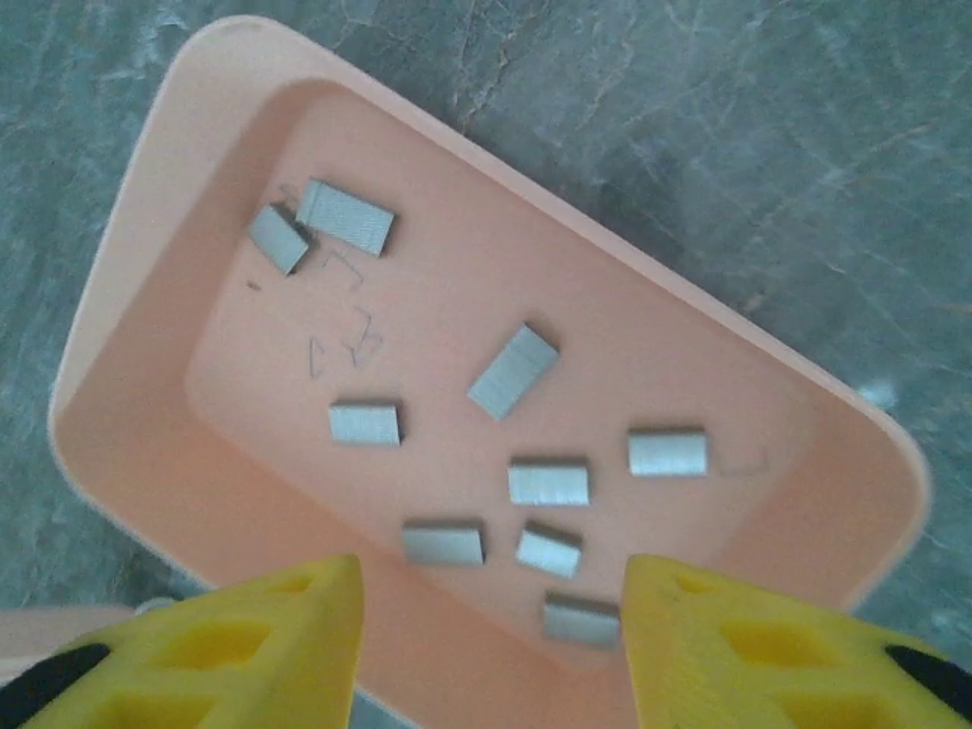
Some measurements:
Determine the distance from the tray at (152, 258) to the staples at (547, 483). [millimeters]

124 millimetres

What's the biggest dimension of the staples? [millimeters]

23 millimetres

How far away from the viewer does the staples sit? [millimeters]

170 millimetres

